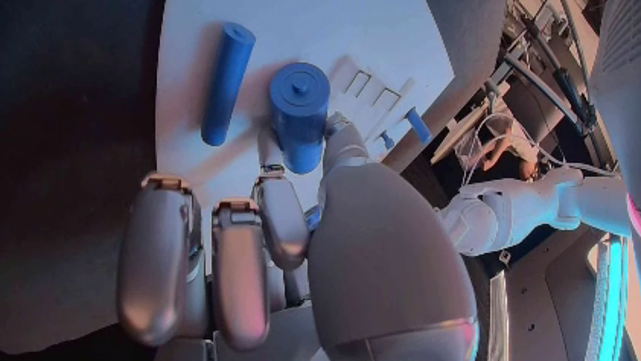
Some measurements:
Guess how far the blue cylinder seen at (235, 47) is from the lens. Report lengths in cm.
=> Approximately 6.9 centimetres.
